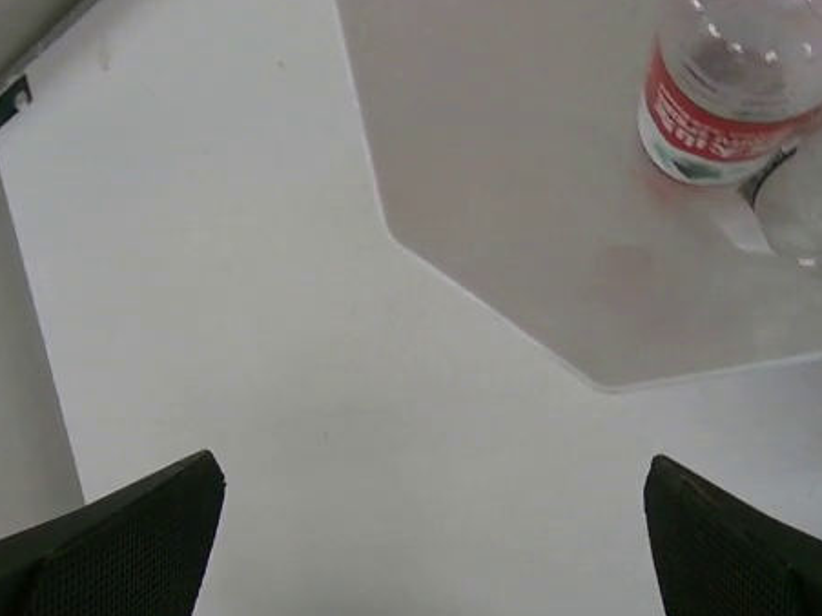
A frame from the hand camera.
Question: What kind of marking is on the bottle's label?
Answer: White lettering

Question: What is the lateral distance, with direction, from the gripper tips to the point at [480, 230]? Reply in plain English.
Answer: The off-center distance of the point at [480, 230] from the gripper centerline is 0.012 m to the right.

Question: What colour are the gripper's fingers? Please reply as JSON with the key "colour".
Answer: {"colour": "black"}

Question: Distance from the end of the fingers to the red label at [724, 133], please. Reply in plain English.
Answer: The straight-line distance between the gripper tips and the red label at [724, 133] is 0.168 m.

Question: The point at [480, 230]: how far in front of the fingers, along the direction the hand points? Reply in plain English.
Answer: The approach-axis offset between the TCP and the point at [480, 230] is 0.119 m.

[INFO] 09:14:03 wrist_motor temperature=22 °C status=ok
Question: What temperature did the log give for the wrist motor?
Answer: 22 °C

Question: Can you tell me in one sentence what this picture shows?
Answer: A gripper's two dark fingers are over a white surface, with a grey panel holding a clear bottle and another clear object at the upper right.

